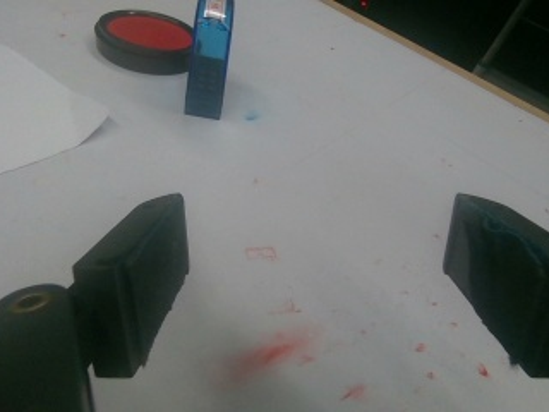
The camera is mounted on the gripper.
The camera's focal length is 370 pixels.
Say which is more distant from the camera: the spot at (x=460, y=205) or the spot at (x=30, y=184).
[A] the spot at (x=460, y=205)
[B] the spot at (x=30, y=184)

[B] the spot at (x=30, y=184)

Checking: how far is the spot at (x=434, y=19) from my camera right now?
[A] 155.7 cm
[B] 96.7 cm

[A] 155.7 cm

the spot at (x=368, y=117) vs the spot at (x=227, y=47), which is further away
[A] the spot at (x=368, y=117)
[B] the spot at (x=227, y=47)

[A] the spot at (x=368, y=117)

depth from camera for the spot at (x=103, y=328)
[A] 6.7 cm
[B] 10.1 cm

[A] 6.7 cm

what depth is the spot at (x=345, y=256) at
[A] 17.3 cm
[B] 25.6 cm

[A] 17.3 cm

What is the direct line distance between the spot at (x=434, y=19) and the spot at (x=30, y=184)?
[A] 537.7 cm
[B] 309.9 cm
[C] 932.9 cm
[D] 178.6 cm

[D] 178.6 cm

